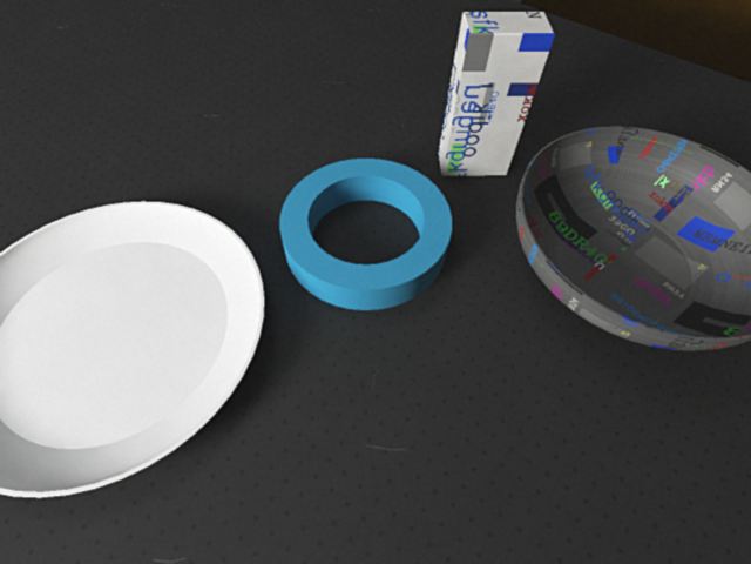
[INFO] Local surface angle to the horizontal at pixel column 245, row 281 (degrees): 31
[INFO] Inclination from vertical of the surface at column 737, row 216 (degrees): 33
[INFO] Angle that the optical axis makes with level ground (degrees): 57
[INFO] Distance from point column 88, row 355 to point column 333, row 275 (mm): 147
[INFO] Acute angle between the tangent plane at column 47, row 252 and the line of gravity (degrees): 62
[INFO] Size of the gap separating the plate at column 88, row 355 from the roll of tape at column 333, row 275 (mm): 20
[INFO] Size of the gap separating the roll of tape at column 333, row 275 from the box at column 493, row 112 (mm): 30
